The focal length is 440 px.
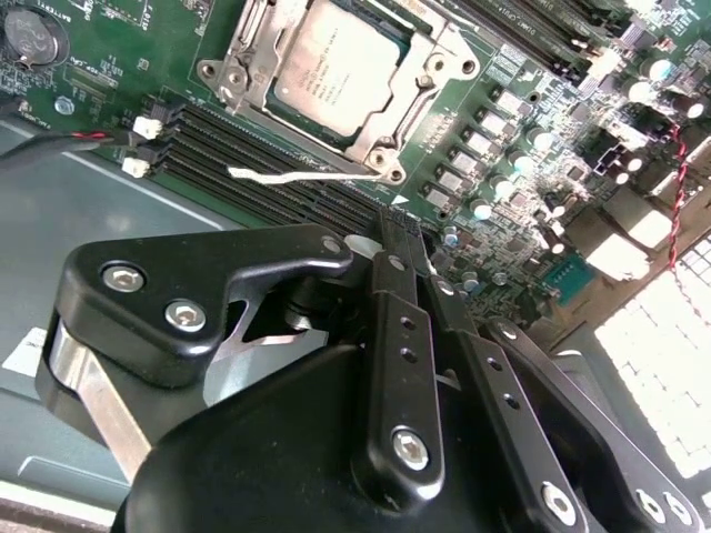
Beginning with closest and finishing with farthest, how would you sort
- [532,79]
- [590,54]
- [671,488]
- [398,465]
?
[398,465]
[671,488]
[590,54]
[532,79]

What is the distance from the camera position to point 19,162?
14.7 centimetres

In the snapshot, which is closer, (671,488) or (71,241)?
(671,488)

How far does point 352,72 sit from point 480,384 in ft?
0.453

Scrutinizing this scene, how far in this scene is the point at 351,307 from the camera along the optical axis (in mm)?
115

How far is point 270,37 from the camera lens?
171 mm

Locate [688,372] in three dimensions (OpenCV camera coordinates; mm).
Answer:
(127, 41, 165)

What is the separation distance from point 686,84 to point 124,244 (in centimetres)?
22.0

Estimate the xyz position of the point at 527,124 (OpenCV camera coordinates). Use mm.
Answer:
(77, -62, 194)

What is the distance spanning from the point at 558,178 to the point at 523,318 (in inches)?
2.98

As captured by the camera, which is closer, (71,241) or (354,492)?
(354,492)

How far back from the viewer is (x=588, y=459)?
0.298 feet

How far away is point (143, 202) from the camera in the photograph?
0.677ft

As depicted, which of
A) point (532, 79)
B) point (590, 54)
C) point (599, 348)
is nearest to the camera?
point (590, 54)

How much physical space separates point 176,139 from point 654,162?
0.220 meters

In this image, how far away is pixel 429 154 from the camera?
0.203 m

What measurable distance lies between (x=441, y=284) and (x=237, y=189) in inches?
4.93

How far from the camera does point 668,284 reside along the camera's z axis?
18.8cm

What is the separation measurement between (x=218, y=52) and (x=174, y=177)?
0.204 ft

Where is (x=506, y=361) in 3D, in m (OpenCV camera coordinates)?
(0.034, 0.022, 0.098)

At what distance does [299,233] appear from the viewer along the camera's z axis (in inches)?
4.53

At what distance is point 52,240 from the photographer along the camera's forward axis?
6.46 inches
